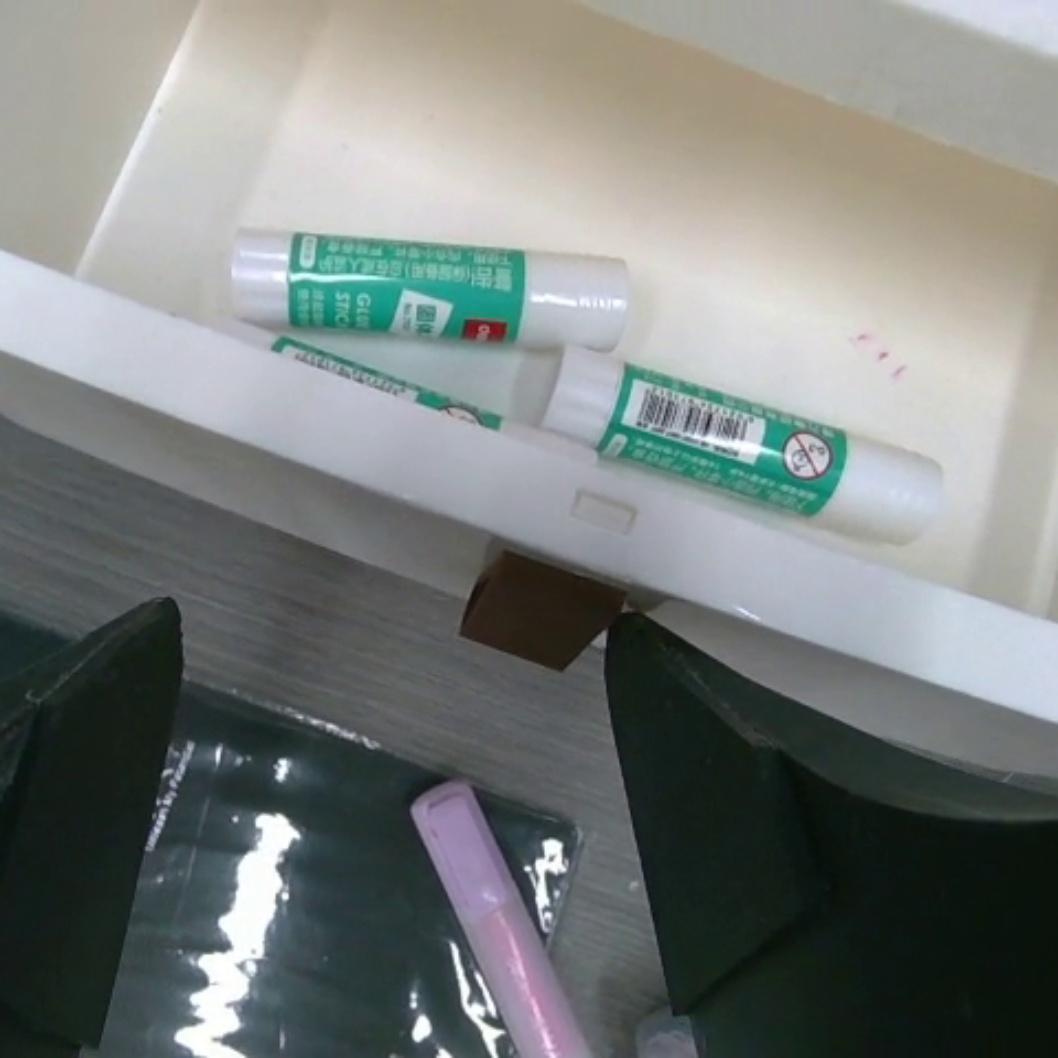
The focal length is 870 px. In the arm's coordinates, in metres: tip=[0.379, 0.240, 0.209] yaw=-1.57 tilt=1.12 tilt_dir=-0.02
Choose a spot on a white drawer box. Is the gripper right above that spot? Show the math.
White drawer box: at (54, 166)
Where the gripper would land: (373, 693)
Gap right in the picture ≈ -0.069 m
Gap up in the picture ≈ 0.093 m
Picture right, in the arm's axes = (cos(yaw), sin(yaw)) = (cos(-1.57), sin(-1.57)) = (0.001, -1.000)
Picture up, in the arm's axes = (-sin(yaw), cos(yaw)) = (1.000, 0.001)
Move = gap right × picture right + gap up × picture up = -0.069 × (0.001, -1.000) + 0.093 × (1.000, 0.001) = (0.093, 0.069) m
New position = tip + move = (0.379, 0.240) + (0.093, 0.069) = (0.472, 0.309) m
Distance to move = √(0.093² + 0.069²) = 0.116 m
Lined up (within 0.02 m)? 0.116 ≥ 0.02, so no
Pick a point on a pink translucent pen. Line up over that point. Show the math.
Pink translucent pen: at (508, 948)
Where the gripper would land: (373, 693)
Gap right in the picture ≈ 0.049 m
Gap up in the picture ≈ -0.089 m
Picture right, in the arm's axes = (cos(yaw), sin(yaw)) = (cos(-1.57), sin(-1.57)) = (0.001, -1.000)
Picture up, in the arm's axes = (-sin(yaw), cos(yaw)) = (1.000, 0.001)
Move = gap right × picture right + gap up × picture up = 0.049 × (0.001, -1.000) + (-0.089) × (1.000, 0.001) = (-0.089, -0.049) m
New position = tip + move = (0.379, 0.240) + (-0.089, -0.049) = (0.290, 0.191) m
Distance to move = √((-0.089)² + (-0.049)²) = 0.102 m
Already lined up (within 0.02 m)? 0.102 ≥ 0.02, so no
